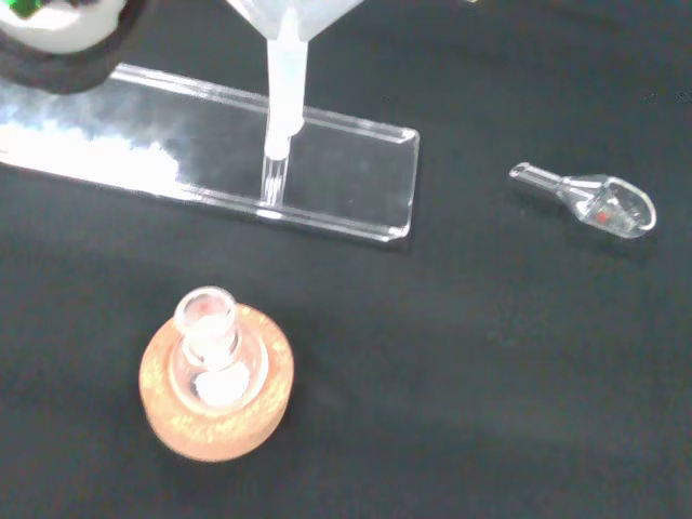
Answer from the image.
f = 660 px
[INFO] line length the point at <617, 53> to the base plate seen at <346, 178>: 12 inches
[INFO] camera-nearest of the point at <112, 439> and the point at <421, 363>: The point at <112, 439>
[INFO] depth at the base plate seen at <346, 178>: 18 inches
[INFO] the point at <101, 415> or the point at <301, 202> nearer camera: The point at <101, 415>
[INFO] depth at the point at <544, 503>: 15 inches
